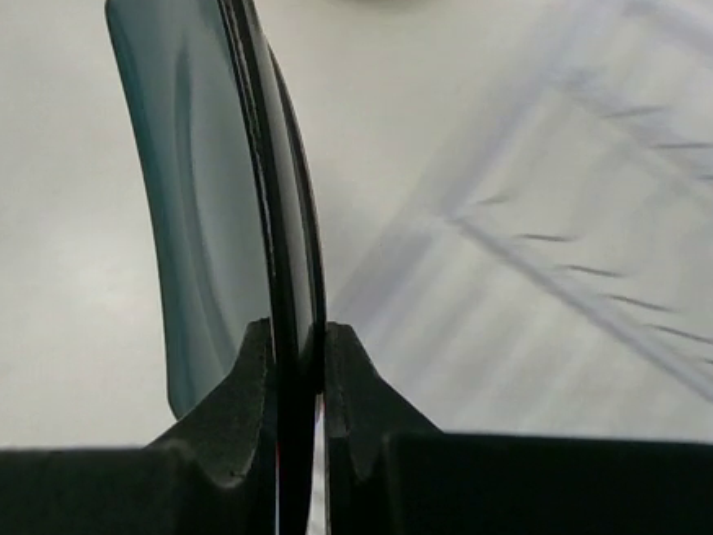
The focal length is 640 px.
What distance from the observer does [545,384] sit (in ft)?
1.35

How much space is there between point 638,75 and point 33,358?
44.8 centimetres

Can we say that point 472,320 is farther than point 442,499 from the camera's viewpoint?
Yes

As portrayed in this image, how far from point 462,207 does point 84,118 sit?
27.3cm

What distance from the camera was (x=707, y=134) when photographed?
0.40 m

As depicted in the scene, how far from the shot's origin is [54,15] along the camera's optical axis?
1.459 ft

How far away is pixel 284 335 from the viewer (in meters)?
0.11

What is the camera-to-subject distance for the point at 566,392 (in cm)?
40.9

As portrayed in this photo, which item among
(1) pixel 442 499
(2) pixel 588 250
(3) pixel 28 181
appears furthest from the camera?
(3) pixel 28 181

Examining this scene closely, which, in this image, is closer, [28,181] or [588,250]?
[588,250]

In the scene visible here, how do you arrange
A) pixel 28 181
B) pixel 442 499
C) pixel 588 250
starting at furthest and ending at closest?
pixel 28 181 → pixel 588 250 → pixel 442 499

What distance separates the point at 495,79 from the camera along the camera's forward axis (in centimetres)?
41.6

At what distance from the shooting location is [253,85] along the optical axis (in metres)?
0.09

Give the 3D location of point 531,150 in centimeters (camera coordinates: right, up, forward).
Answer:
(11.0, 7.4, 41.4)

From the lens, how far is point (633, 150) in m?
0.41

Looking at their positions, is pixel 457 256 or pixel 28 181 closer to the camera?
pixel 457 256

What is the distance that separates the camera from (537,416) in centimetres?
41.0

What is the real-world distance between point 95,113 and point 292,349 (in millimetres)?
391

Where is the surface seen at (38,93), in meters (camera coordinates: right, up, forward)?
(-0.232, 0.127, 0.445)

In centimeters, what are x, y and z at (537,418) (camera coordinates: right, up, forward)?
(11.1, -9.3, 41.0)

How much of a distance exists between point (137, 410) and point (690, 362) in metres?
0.35

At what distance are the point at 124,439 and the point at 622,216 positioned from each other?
0.36 m

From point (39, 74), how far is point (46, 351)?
201 mm
